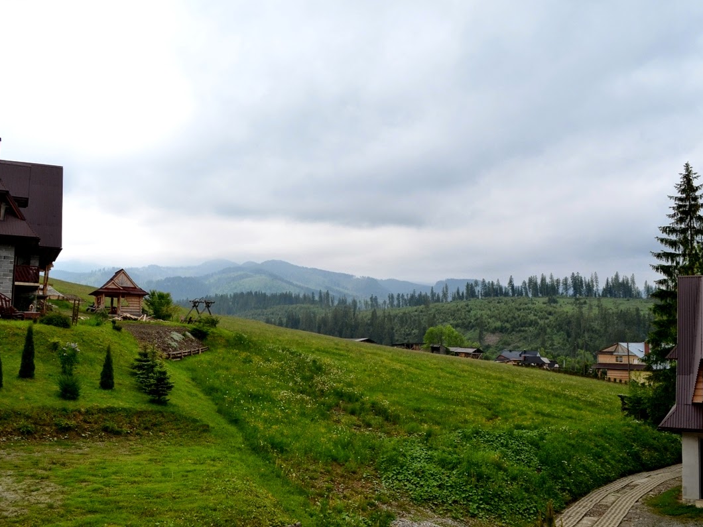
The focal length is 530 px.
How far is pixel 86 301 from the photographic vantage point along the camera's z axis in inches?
2968

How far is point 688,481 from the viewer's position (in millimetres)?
25927

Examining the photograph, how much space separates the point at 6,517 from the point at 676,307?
43652mm

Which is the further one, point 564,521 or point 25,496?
point 564,521

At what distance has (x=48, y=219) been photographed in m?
45.4

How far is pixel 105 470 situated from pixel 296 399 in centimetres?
1677

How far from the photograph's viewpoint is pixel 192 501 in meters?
16.4

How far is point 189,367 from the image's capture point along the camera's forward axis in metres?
37.4

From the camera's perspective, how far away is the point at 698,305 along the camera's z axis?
2997cm

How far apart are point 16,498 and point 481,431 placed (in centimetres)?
2561

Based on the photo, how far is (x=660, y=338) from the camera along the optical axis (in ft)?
135

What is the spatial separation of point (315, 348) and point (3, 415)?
125ft

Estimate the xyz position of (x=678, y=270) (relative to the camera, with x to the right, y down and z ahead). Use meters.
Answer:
(25.14, 0.57, 41.12)

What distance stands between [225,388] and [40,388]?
438 inches

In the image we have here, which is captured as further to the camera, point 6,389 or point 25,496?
point 6,389

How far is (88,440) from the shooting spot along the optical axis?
69.6 feet

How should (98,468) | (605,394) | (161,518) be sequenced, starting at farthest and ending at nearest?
(605,394) > (98,468) > (161,518)

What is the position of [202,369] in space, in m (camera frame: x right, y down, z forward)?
(-10.55, 7.52, 37.08)

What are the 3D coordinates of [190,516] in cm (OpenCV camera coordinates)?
(-474, 745, 1543)

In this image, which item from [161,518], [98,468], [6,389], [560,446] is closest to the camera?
[161,518]

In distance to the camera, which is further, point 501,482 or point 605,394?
point 605,394

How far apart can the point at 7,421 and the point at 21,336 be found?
36.3 ft

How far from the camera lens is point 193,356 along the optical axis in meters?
41.3
